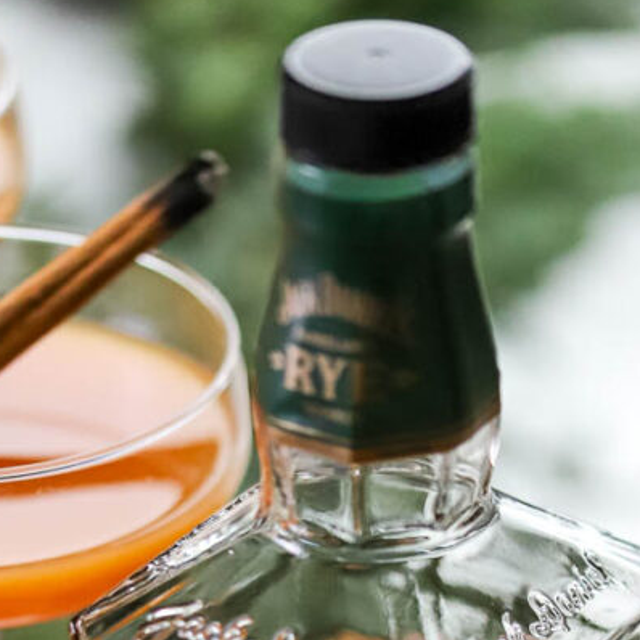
what is distance of the black bottle cap to the camera
Reply in plain English.
The camera is 497 millimeters from the black bottle cap.
Quick check: how far is the black bottle cap located at (375, 97) from the spot at (560, 552)? Reply in plain English.
Close to 99 millimeters.
Can you estimate how far the spot at (399, 307) is from the spot at (544, 529)? Reply in plain English.
69 millimeters or so.
For this image, determine the depth of the spot at (560, 552). Reply in plain English.
Looks like 567 millimeters.
Tell me the distance from the viewpoint to the spot at (399, 307). Reply in plain English.
That's 514 millimeters.
What's the range from the camera to the spot at (544, 529)? Reply in plain English.
Roughly 570 millimeters from the viewpoint.
At what distance from the camera does the spot at (324, 160) appear? Reply in plain English.
Depth: 503 millimeters.
